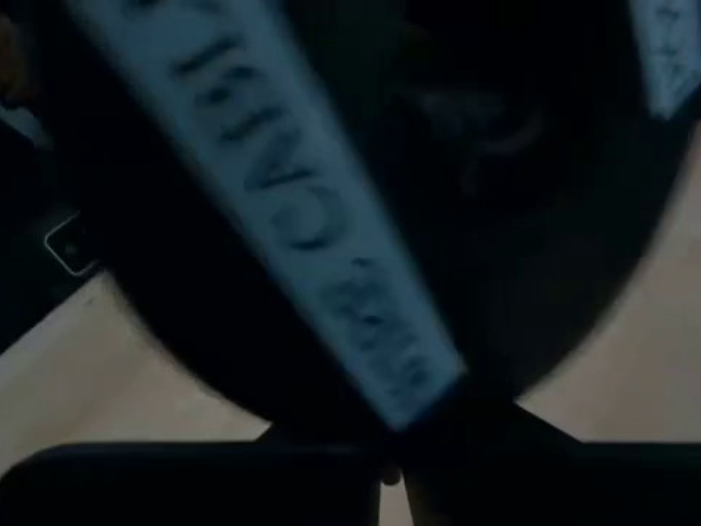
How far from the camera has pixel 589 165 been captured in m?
0.063

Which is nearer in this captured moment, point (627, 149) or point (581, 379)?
point (627, 149)

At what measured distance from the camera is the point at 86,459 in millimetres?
35

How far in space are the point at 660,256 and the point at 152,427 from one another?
328 mm

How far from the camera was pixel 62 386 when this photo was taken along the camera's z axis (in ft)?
1.035

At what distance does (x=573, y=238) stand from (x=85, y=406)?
322 millimetres

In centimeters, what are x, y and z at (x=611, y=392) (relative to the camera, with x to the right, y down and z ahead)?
(13.3, 6.6, 24.5)

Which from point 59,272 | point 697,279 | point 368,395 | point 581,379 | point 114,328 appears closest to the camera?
point 368,395

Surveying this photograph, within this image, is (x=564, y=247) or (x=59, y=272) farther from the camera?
(x=59, y=272)

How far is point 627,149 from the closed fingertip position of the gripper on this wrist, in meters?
0.064

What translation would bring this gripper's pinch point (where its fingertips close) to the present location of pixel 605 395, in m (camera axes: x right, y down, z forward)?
(0.121, 0.048, 0.135)

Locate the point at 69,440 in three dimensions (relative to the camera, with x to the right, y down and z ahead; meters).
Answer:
(-0.171, 0.108, 0.284)

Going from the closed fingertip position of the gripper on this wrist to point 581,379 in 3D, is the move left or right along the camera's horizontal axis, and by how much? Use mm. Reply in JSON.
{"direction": "right", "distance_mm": 113}

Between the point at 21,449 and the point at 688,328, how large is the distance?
395mm

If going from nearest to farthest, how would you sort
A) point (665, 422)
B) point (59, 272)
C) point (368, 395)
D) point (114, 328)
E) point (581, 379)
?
point (368, 395) < point (665, 422) < point (581, 379) < point (114, 328) < point (59, 272)

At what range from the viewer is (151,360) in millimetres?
316

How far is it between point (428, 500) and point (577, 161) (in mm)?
55

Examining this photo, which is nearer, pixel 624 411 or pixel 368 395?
pixel 368 395

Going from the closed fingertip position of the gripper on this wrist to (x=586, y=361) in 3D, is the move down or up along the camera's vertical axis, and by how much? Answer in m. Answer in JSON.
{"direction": "down", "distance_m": 0.034}

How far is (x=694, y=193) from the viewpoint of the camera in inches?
12.98

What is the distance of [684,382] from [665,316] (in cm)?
4.1

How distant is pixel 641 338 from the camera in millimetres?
262

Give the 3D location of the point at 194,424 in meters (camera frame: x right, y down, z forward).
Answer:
(-0.091, 0.094, 0.276)

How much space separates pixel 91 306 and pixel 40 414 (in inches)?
3.57

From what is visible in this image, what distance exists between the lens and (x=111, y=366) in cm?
32.0

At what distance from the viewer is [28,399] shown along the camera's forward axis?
0.313m

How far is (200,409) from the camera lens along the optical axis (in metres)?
0.282
